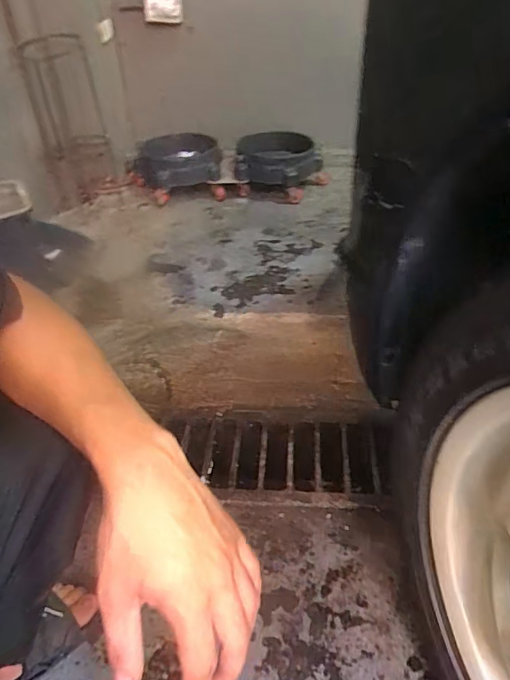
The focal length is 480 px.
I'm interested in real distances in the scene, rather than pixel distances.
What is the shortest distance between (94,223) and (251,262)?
58.7cm

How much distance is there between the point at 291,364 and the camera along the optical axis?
1.067 metres

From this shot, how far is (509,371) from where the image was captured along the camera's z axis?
364mm

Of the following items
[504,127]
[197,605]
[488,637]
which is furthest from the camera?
[488,637]

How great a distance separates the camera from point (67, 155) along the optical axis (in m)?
1.553

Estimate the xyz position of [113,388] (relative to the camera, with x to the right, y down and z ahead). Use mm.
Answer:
(-104, 36, 354)

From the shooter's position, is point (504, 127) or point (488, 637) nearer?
point (504, 127)

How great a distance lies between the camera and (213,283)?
130.8cm

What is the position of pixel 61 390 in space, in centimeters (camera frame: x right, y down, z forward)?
(-14.0, 3.7, 34.8)

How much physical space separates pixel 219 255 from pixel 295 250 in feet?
0.746

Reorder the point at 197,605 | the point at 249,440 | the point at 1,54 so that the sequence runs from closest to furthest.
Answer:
1. the point at 197,605
2. the point at 249,440
3. the point at 1,54

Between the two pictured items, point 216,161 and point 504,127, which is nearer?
point 504,127

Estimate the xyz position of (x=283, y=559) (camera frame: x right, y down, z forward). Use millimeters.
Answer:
(42, 330, 723)

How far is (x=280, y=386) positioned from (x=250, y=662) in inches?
20.09

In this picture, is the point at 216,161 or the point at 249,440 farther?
the point at 216,161

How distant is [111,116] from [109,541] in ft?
5.584

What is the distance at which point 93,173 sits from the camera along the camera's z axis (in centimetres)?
158.3

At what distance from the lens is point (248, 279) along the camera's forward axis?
133.1 cm

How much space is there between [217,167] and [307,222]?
39.9 cm

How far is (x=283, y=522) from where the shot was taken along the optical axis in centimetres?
76.7

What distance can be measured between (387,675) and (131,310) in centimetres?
94.2

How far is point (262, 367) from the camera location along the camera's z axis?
105.6 centimetres

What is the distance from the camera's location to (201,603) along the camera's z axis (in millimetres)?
277
